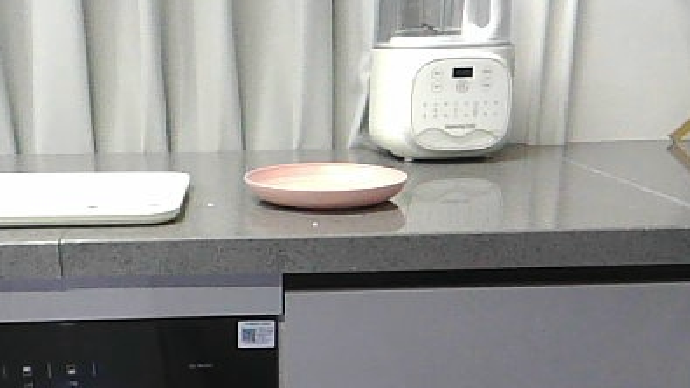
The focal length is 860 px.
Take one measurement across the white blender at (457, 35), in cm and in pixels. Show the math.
True size ~ 21.5 cm
Edge pixels: (378, 34), (509, 36)
Size in the image = sqrt((509 - 378)**2 + (36 - 34)**2) = 131 px
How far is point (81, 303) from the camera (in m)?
0.90
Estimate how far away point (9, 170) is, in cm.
129.5
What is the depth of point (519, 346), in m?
0.93
